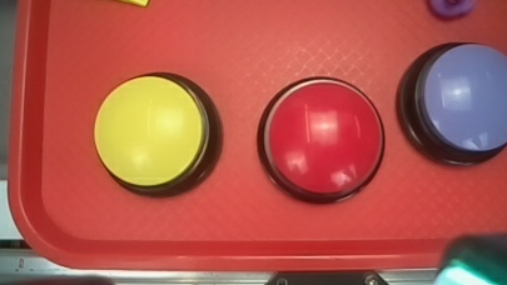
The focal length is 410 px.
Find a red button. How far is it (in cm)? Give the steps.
Position in the image: (321, 139)
Edges: (279, 97), (365, 183)
Size in the image = √((365 - 279)² + (183 - 97)²) = 122 px
True size ≈ 8.2 cm
Distance = focal length · true size / size in the image = 410 · 8.2 / 122 = 27.6 cm
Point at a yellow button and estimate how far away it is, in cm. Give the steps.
Position in the image: (155, 133)
Edges: (145, 77), (159, 195)
Size in the image = √((159 - 145)² + (195 - 77)²) = 119 px
True size ≈ 8.1 cm
Distance = focal length · true size / size in the image = 410 · 8.1 / 119 = 27.9 cm
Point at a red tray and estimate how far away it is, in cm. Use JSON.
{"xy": [286, 248], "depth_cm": 29.0}
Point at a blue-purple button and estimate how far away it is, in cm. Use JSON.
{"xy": [466, 101], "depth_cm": 27.1}
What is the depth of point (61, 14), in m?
0.31
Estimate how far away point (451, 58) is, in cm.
27.4
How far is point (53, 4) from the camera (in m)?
0.31
